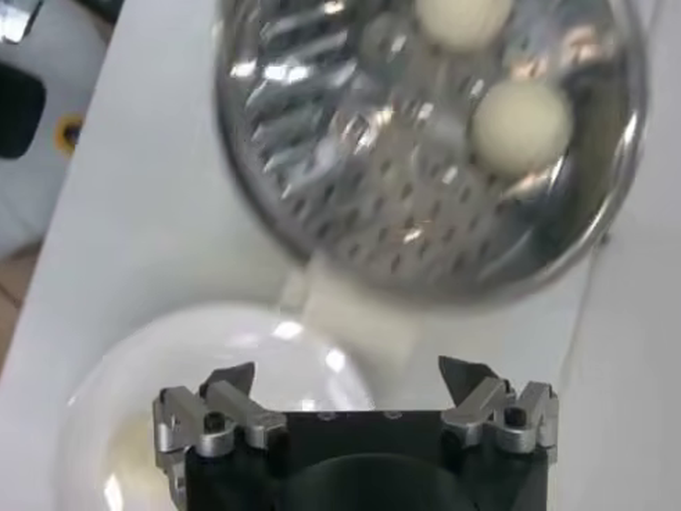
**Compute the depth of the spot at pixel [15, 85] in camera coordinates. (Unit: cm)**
approximately 83.1 cm

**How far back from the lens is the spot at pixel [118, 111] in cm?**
approximately 43.9 cm

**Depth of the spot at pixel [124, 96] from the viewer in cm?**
approximately 44.1 cm

